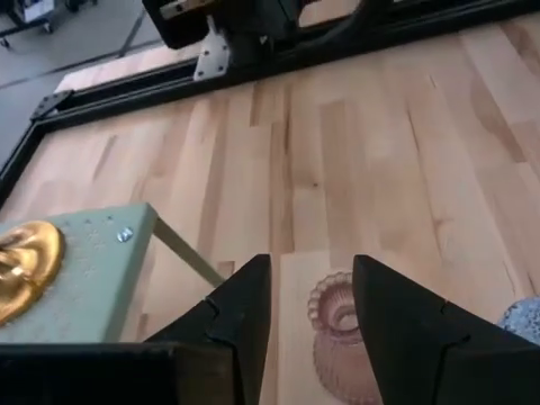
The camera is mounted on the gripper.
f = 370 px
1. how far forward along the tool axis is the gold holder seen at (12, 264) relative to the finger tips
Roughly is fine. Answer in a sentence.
Projected onto the approach axis, the distance from the fingertips to the gold holder seen at (12, 264) comes to 8cm.
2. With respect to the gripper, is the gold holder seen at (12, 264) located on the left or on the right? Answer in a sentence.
To center on the gold holder seen at (12, 264), the arm must translate left.
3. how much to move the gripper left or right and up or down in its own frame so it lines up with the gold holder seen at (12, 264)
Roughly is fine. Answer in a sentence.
In the end effector's frame, pointing the fingers straight at the gold holder seen at (12, 264) calls for a shift of 15cm left and 4cm down.
